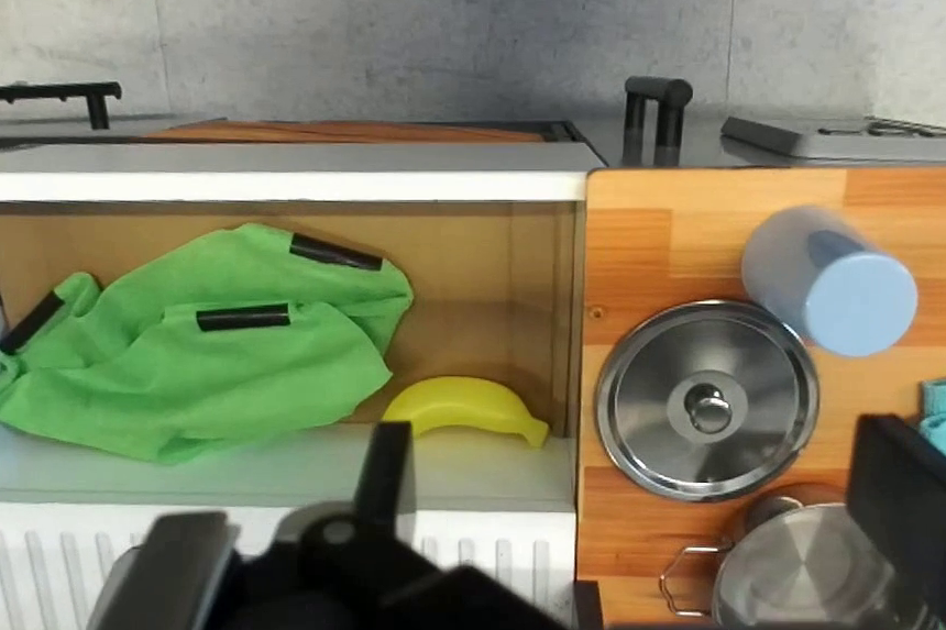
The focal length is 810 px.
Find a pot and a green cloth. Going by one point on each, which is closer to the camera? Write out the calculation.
Pot: at (802, 560), depth ≈ 37.0 cm
Green cloth: at (202, 378), depth ≈ 44.9 cm
Comparison: 37.0 < 44.9
Closer: pot
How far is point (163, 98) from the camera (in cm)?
89.5
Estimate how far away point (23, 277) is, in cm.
46.8
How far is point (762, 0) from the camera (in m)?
0.816
